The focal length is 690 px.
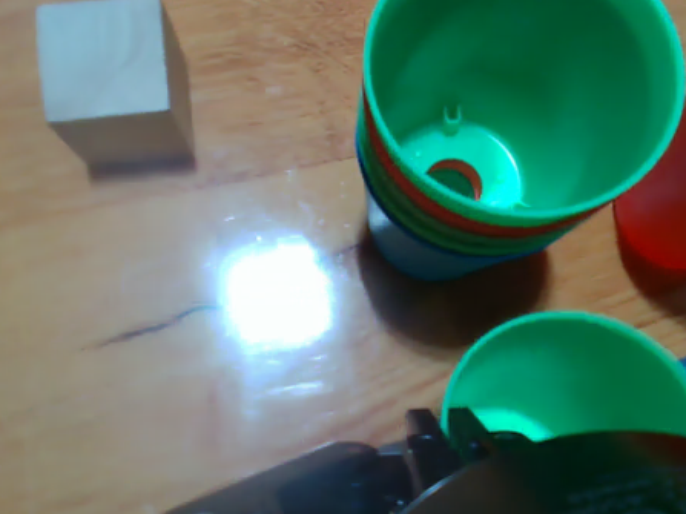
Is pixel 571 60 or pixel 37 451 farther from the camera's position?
pixel 37 451

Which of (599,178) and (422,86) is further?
(422,86)

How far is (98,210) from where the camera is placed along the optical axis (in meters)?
0.30

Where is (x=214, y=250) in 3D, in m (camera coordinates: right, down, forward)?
(-0.056, -0.003, 0.298)

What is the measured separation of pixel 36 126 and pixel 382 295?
17.1 cm

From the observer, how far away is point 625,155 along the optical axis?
18.9 cm

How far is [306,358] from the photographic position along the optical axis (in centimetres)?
29.0

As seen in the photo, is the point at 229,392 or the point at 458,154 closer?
the point at 458,154

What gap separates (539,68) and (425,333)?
4.71 inches

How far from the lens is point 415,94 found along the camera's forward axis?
0.24 m

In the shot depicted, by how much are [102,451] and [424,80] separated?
0.19 metres

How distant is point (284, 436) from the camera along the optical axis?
0.931 feet

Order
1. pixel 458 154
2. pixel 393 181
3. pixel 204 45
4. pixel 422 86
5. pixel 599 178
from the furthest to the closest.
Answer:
pixel 204 45 → pixel 458 154 → pixel 422 86 → pixel 599 178 → pixel 393 181

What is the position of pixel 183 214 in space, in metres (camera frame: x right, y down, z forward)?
(-0.070, -0.019, 0.301)

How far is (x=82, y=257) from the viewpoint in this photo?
0.971 feet

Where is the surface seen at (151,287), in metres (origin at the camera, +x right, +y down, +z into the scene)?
(-0.082, 0.013, 0.294)

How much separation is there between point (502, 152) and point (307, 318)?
10.4 centimetres

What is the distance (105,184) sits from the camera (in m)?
0.30

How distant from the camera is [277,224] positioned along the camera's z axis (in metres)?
0.30

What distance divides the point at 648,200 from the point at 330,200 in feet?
0.42

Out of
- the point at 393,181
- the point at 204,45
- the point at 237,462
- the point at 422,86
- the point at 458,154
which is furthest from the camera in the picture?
the point at 204,45

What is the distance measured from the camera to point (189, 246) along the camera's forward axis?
0.979 feet

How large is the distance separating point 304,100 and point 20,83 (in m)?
0.13
